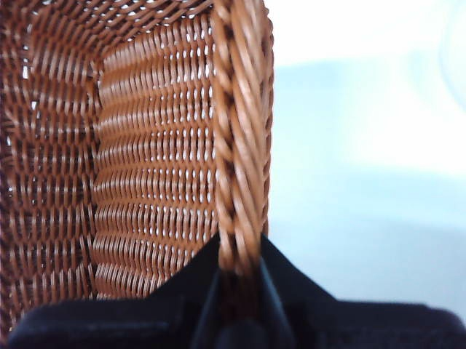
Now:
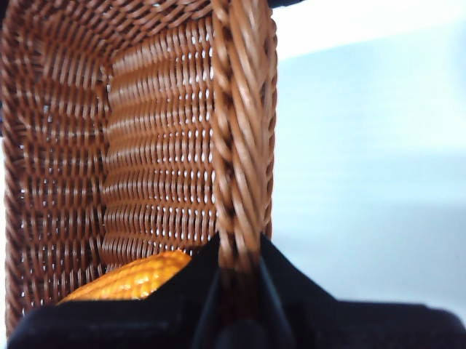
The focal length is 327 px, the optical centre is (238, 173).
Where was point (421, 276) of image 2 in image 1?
[357, 233]
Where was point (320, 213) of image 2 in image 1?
[275, 174]
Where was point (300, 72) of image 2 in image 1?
hidden
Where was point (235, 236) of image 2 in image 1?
moved
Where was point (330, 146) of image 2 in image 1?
[292, 113]
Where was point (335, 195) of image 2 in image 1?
[291, 159]
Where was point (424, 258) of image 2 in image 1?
[361, 217]
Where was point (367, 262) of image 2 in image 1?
[311, 219]
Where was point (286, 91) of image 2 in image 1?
hidden
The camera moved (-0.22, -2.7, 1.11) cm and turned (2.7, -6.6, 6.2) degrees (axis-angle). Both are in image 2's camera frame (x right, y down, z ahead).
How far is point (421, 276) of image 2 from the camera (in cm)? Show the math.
Same point in image 1: (357, 233)
Lens distortion: small
Without the rotation = (357, 233) rotated by (-2.7, 6.6, -6.2) degrees = (410, 236)
Shift in y = 236 - 276 = -40 px
Pixels from centre = 236 - 173 = 63 px
Depth = (focal length * move down - pixels from centre * move ahead) / shift = (327 * (-2.7) - 63 * 1.11) / (-40) = (-882.9 - 69.93) / (-40) = -952.83 / (-40) = 23.8 cm
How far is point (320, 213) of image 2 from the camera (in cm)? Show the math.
Same point in image 1: (275, 174)
Lens distortion: small
Without the rotation = (275, 174) rotated by (-2.7, 6.6, -6.2) degrees = (315, 183)
Shift in y = 183 - 213 = -30 px
Pixels from centre = 183 - 173 = 10 px
Depth = (focal length * move down - pixels from centre * move ahead) / shift = (327 * (-2.7) - 10 * 1.11) / (-30) = (-882.9 - 11.1) / (-30) = -894 / (-30) = 29.8 cm
